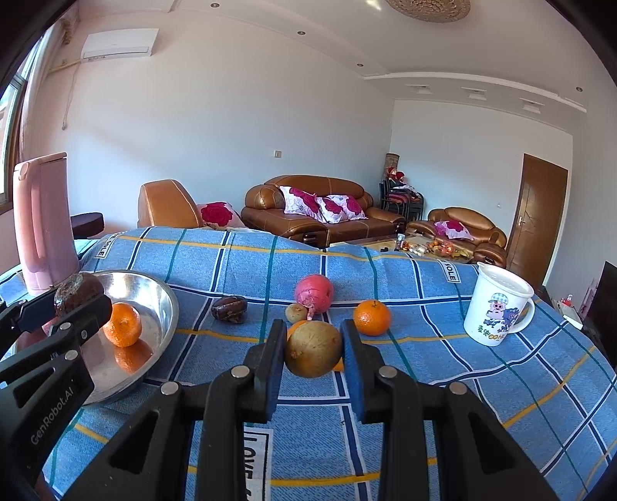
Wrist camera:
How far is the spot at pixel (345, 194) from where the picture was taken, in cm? 323.5 cm
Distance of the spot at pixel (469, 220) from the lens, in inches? 117.7 in
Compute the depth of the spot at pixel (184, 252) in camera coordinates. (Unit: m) 0.331 m
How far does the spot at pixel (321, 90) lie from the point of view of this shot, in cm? 269.1 cm
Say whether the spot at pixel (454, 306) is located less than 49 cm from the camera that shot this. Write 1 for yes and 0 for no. 1
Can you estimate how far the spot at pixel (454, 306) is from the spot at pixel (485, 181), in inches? 156.6 in
